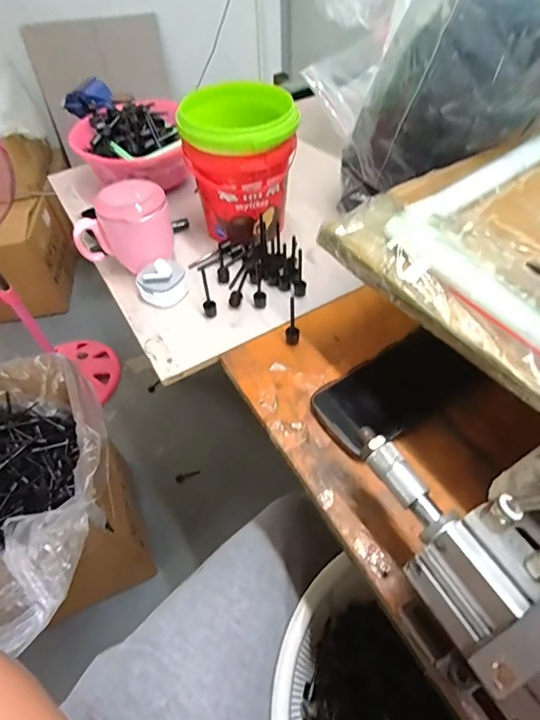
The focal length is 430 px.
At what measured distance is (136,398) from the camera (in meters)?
1.299

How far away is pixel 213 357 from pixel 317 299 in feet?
0.478

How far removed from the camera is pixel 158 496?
1109 millimetres

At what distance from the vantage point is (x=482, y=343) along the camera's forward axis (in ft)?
0.922

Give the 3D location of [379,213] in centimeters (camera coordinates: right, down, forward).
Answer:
(9.3, -12.5, 36.5)

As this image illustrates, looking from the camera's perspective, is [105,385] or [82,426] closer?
[82,426]

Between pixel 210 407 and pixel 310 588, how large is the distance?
77.7 centimetres

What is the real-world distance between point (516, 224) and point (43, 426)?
84.5 centimetres

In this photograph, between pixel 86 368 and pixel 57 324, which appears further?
pixel 57 324

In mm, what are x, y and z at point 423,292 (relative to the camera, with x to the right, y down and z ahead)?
(111, -49, 311)

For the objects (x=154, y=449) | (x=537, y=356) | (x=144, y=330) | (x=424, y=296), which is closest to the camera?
(x=537, y=356)

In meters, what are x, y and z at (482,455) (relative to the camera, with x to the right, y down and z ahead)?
(0.182, 0.082, 0.368)

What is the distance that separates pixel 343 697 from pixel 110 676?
9.90 inches

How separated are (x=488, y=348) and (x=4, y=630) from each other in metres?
0.644

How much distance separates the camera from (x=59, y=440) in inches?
32.52

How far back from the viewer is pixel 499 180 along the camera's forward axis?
0.380m

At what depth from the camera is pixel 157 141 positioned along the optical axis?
615mm

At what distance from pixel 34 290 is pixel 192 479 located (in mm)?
875

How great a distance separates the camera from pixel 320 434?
39.1cm

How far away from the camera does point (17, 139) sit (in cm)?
130.9

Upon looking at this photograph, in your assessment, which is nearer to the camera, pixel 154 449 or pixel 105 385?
pixel 154 449

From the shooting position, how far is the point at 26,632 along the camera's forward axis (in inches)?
21.27

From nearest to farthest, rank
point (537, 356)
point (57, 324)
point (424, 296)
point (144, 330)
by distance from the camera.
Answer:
point (537, 356) → point (424, 296) → point (144, 330) → point (57, 324)
